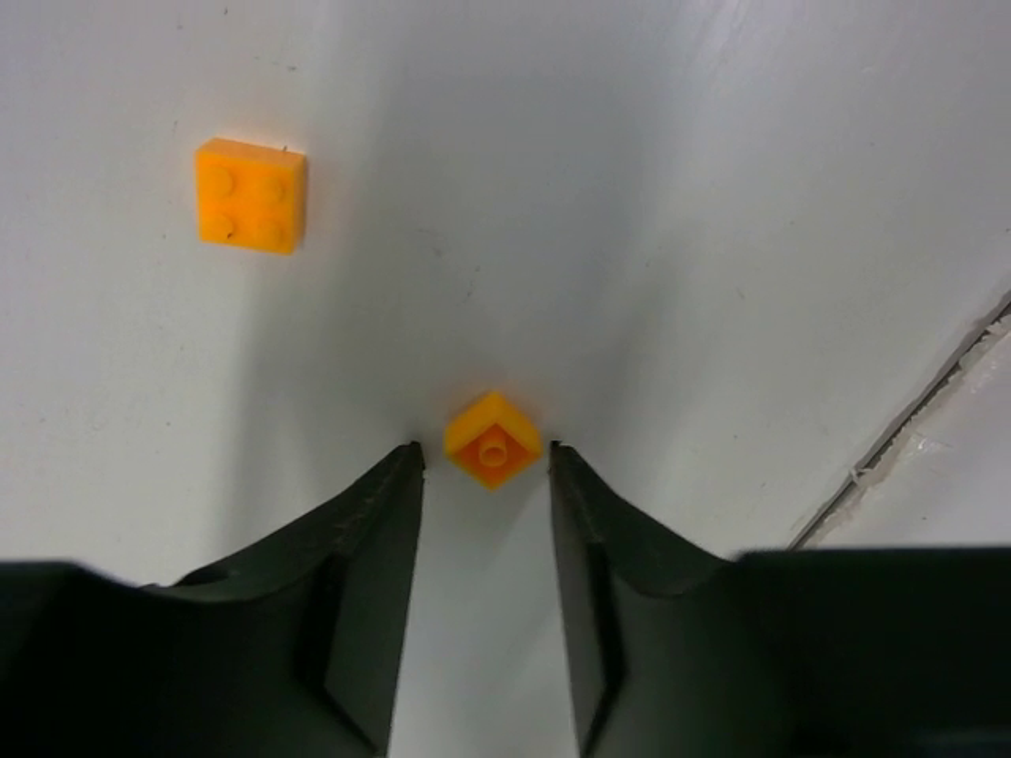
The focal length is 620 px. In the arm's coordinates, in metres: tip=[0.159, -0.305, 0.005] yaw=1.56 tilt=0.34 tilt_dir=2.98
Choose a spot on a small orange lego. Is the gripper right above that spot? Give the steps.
Small orange lego: pixel (490, 441)
Going straight down, the gripper lands at: (483, 456)
Offset right in the picture ≈ 0.001 m
Offset up in the picture ≈ 0.009 m
Picture right, in the arm's axes = (cos(yaw), sin(yaw)) = (cos(1.56), sin(1.56)) = (0.011, 1.000)
Picture up, in the arm's axes = (-sin(yaw), cos(yaw)) = (-1.000, 0.011)
Move = offset right * picture right + offset up * picture up = 0.001 * (0.011, 1.000) + 0.009 * (-1.000, 0.011) = (-0.009, 0.001) m
Goal = tip + move = (0.159, -0.305) + (-0.009, 0.001) = (0.150, -0.304) m
Distance to move = sqrt((-0.009)^2 + 0.001^2) = 0.009 m
Lined up (within 0.02 m)? 0.009 < 0.02, so yes
